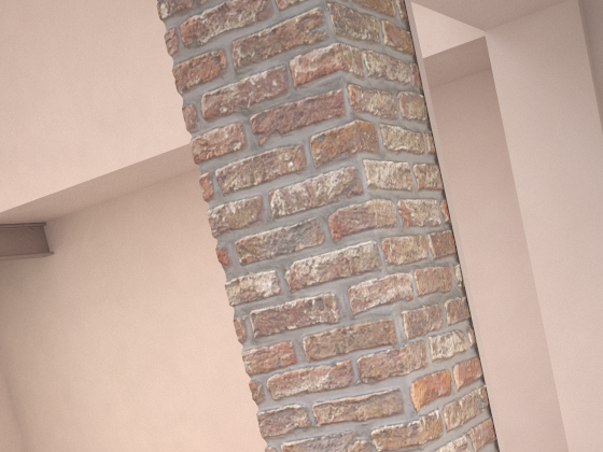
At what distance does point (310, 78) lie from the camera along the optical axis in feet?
6.85

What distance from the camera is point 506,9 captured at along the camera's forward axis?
157 inches

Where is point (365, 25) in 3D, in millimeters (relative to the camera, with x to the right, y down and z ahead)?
(137, -411, 2204)

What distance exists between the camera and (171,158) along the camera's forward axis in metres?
5.36

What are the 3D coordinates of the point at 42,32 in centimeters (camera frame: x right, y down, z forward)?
(-135, -98, 550)

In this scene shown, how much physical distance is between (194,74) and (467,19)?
2.03m

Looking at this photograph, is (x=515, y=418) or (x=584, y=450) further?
(x=515, y=418)

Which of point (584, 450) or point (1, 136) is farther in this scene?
point (1, 136)

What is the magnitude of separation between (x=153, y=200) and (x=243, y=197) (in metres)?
3.95

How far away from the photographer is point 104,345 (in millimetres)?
6312

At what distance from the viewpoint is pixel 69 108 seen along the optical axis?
5.44 m

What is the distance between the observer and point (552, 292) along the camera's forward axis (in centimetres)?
411

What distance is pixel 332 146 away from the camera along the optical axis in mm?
2067

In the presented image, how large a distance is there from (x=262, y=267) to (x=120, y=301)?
13.8 ft

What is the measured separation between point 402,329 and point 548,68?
2.37 meters

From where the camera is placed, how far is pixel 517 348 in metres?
4.97

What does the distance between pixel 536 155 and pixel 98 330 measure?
130 inches

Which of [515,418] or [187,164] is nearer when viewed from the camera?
[515,418]

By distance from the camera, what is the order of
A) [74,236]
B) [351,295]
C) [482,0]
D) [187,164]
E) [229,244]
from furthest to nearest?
[74,236], [187,164], [482,0], [229,244], [351,295]

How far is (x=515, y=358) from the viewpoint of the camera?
498cm

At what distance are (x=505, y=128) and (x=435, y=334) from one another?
2195mm

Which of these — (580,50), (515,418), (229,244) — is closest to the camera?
(229,244)

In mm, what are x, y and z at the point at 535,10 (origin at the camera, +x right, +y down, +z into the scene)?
(925, -827, 4101)
